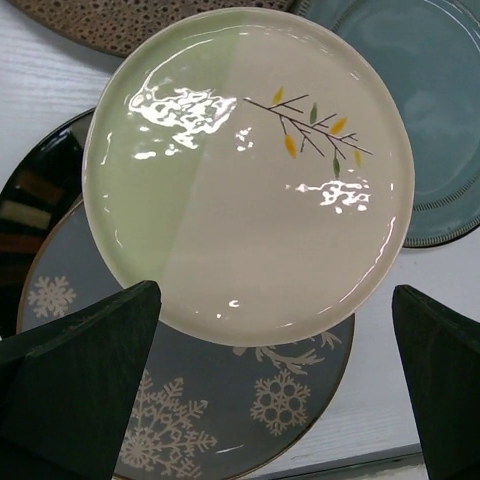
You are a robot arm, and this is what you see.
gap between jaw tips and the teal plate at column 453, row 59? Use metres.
0.269 m.
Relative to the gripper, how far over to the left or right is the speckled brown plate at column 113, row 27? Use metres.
Left by 0.103 m.
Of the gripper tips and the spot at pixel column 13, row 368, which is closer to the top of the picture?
The gripper tips.
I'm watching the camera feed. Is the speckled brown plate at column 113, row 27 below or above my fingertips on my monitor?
Above.
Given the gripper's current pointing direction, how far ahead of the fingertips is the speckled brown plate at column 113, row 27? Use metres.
0.174 m.
